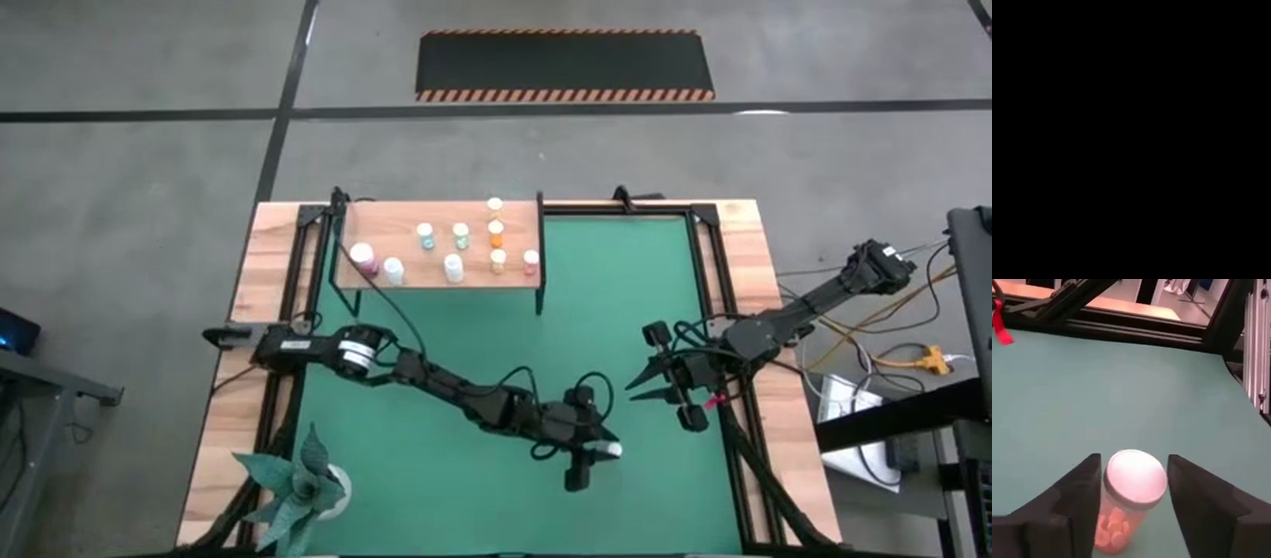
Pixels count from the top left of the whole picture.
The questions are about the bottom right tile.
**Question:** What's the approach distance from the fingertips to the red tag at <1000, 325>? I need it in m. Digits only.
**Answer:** 0.193

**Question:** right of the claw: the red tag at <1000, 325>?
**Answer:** nope

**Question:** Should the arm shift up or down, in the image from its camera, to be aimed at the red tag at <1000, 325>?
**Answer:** up

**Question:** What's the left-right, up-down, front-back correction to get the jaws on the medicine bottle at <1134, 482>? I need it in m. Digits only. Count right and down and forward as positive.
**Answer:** -0.001, +0.002, -0.010

